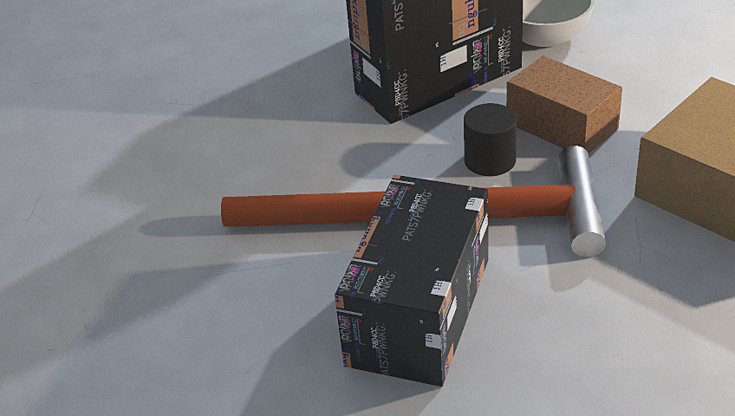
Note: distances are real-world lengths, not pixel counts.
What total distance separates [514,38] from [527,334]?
35.0 cm

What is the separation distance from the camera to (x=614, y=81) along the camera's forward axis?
1051 mm

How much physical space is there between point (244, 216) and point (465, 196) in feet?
0.65

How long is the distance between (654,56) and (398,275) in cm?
45.3

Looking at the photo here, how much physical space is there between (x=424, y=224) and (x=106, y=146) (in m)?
0.37

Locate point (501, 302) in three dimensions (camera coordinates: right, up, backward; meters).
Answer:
(0.102, -0.072, -0.839)

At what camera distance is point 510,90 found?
985 millimetres

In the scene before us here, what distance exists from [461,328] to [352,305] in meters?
0.10

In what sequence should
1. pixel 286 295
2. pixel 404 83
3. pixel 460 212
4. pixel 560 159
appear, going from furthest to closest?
pixel 404 83 → pixel 560 159 → pixel 286 295 → pixel 460 212

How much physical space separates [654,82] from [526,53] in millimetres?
131

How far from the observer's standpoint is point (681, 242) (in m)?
0.88

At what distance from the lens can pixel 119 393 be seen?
798mm

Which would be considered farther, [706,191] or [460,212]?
[706,191]

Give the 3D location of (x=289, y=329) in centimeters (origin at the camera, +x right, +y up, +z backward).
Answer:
(-5.9, -9.2, -83.4)

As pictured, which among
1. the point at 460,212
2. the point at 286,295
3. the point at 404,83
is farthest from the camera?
the point at 404,83

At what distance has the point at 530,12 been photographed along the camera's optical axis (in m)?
1.14

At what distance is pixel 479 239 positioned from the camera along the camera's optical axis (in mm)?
827

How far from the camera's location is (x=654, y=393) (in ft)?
2.50

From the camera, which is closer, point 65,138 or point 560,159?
point 560,159

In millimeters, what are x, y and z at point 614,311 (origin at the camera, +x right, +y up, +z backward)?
(185, -77, -824)

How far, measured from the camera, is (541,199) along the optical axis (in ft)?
2.93

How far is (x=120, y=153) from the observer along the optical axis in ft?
3.35

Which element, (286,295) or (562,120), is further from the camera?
(562,120)
